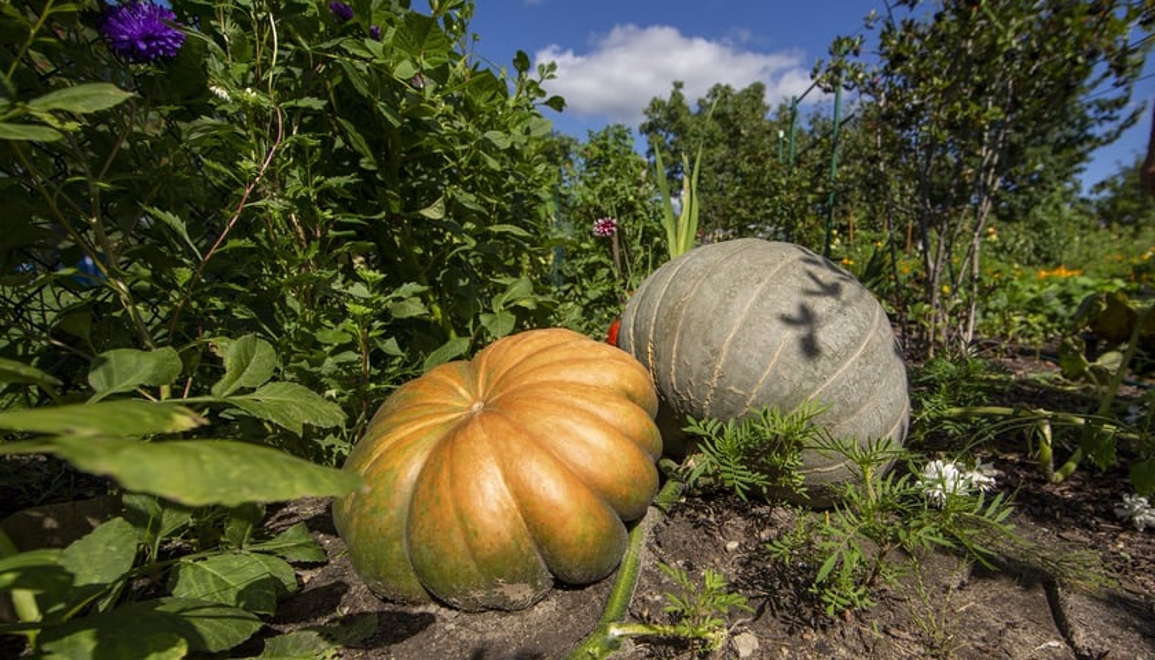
> Planning a pinch grasp: is the orange pumpkin near (503, 472) narrower than the 70cm finger gap? Answer yes or no.
yes
